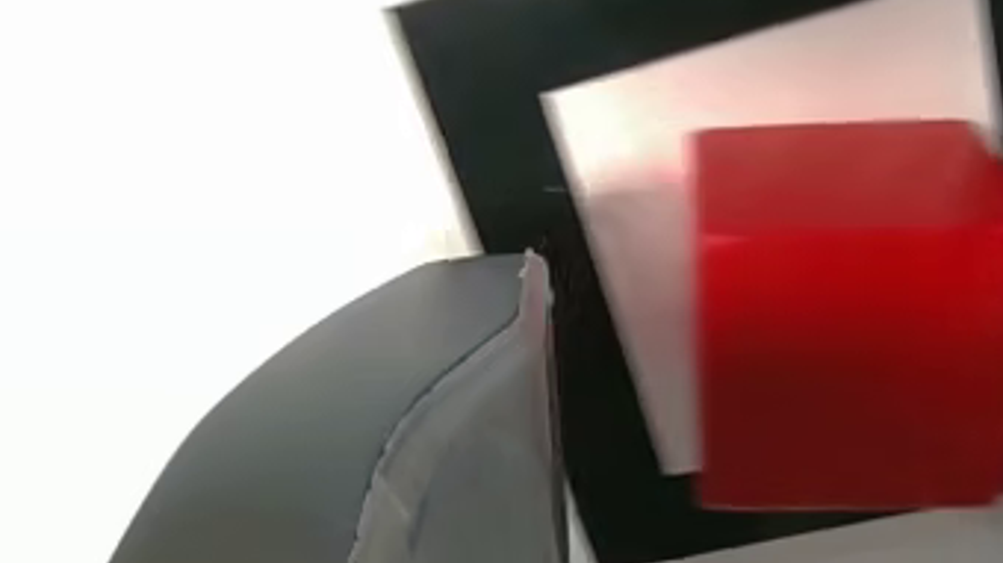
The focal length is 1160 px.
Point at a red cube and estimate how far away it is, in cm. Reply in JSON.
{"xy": [880, 252], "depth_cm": 13.4}
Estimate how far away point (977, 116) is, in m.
0.165
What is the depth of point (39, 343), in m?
0.198
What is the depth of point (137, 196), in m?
0.183
